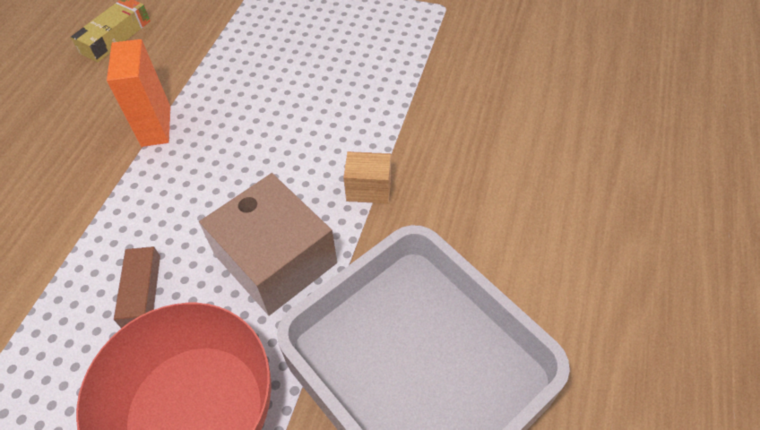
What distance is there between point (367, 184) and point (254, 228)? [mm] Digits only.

115

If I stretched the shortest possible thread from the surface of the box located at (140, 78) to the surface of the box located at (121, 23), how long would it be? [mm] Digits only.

107

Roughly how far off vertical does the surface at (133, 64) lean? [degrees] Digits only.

90

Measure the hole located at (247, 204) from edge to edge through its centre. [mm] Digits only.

17

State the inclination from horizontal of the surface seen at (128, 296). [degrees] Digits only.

0

